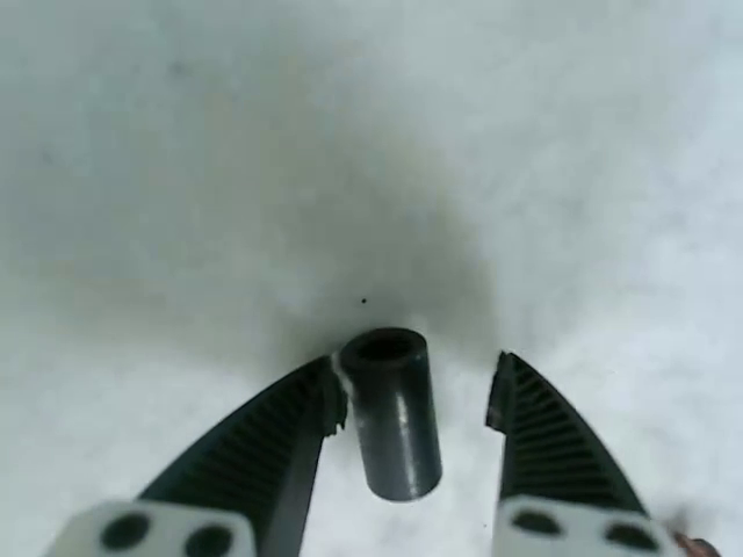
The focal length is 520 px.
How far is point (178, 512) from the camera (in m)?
0.075
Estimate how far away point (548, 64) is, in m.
0.123
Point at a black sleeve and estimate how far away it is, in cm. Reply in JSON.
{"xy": [392, 416], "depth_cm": 12.7}
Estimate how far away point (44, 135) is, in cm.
10.7
